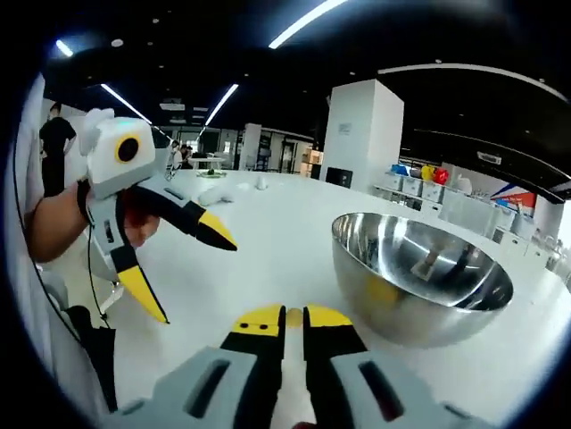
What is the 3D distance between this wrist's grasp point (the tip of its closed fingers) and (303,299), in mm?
75

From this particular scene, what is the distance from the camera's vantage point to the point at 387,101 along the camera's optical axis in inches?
97.34

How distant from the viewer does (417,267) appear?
18.0 centimetres

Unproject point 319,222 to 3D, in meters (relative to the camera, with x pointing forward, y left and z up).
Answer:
(0.474, -0.066, -0.020)

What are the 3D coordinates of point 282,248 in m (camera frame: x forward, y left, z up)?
(0.310, 0.019, -0.055)

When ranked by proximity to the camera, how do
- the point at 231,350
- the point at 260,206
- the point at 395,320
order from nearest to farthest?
the point at 231,350, the point at 395,320, the point at 260,206

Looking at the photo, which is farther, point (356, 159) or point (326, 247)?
point (356, 159)

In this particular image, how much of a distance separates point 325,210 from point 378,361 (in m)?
0.568

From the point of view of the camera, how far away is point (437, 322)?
68 millimetres

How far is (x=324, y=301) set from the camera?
193 millimetres

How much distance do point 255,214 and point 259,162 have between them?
5.773 metres

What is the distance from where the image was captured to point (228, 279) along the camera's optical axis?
0.207m

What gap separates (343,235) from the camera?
0.600 ft

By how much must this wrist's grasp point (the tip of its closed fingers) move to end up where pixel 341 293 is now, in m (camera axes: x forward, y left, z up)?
(0.082, -0.046, -0.040)

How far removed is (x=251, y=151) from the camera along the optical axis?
5.726m

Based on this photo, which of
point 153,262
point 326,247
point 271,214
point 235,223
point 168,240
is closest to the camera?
point 153,262

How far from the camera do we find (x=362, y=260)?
187mm

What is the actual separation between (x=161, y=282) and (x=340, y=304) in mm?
206

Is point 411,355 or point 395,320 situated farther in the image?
point 411,355

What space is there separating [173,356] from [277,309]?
100mm

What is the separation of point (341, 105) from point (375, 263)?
11.260 ft

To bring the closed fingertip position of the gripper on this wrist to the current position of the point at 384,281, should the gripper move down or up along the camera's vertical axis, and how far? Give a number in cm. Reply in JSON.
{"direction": "up", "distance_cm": 1.9}

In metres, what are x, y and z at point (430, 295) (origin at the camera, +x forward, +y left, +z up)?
(0.152, -0.149, -0.087)

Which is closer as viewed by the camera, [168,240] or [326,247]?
[168,240]

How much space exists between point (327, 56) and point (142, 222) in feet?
10.894

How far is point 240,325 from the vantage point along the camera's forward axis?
0.074 meters

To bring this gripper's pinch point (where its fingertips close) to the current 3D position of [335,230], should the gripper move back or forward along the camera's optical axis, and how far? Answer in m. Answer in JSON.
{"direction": "forward", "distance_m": 0.042}
